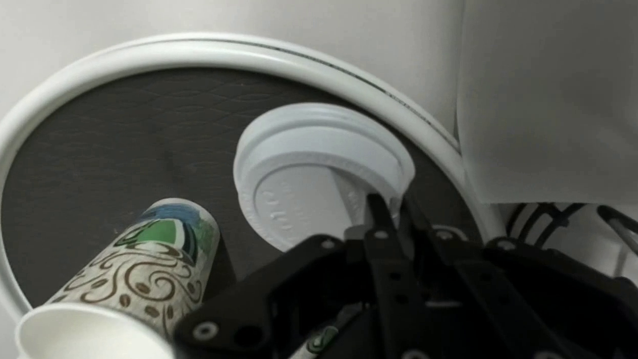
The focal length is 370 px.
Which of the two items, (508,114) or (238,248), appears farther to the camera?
(238,248)

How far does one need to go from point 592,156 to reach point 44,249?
17.14 inches

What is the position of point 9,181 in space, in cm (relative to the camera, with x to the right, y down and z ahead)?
(-24.2, 0.1, 29.4)

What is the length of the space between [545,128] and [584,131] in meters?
0.025

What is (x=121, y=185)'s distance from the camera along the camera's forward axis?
0.937 ft

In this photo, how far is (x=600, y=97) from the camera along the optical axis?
22.8cm

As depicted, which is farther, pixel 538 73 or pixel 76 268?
pixel 76 268

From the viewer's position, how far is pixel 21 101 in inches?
10.33

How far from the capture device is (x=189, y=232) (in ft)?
0.819

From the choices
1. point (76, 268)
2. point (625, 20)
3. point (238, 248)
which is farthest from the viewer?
point (76, 268)

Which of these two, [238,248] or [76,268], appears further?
[76,268]

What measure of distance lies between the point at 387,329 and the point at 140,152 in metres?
0.244

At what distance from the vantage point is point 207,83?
0.237m

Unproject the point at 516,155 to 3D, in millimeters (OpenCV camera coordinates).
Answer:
(131, -16, 247)

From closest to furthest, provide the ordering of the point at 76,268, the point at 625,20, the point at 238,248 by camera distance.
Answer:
the point at 625,20 < the point at 238,248 < the point at 76,268

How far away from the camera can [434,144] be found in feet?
0.759

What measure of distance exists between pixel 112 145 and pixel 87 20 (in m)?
0.083

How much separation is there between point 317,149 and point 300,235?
0.172 feet

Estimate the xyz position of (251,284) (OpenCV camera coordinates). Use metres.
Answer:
(-0.018, 0.028, 0.100)

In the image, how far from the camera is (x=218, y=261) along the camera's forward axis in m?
0.310

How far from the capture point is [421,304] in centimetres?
8.7

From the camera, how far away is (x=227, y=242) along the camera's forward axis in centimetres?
30.2

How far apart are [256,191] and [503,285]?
0.104 meters
